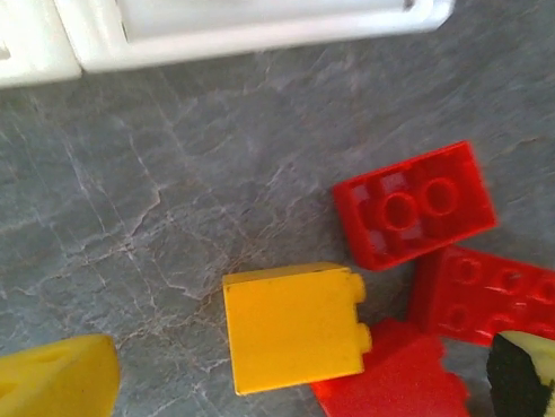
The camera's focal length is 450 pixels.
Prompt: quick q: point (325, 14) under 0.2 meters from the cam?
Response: Yes.

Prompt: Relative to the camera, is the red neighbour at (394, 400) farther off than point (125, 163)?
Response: No.

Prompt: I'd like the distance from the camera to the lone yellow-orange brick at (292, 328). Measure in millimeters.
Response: 132 millimeters.

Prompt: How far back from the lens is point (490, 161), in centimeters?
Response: 17.7 centimeters.

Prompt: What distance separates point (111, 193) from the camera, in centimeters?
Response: 15.8 centimeters.

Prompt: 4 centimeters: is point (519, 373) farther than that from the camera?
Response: Yes.

